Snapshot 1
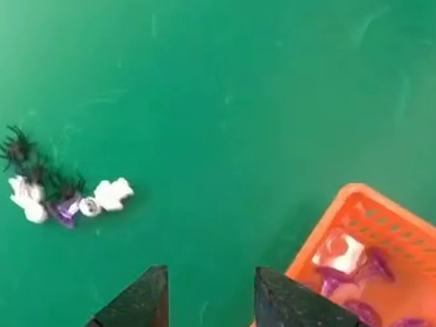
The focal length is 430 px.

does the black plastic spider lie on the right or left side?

Left

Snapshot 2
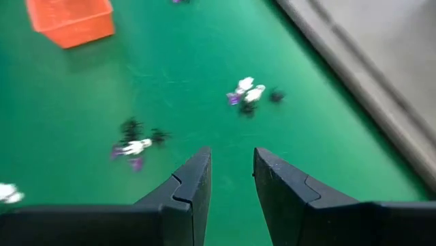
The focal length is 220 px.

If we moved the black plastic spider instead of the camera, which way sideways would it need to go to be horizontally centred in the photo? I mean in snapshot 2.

Right

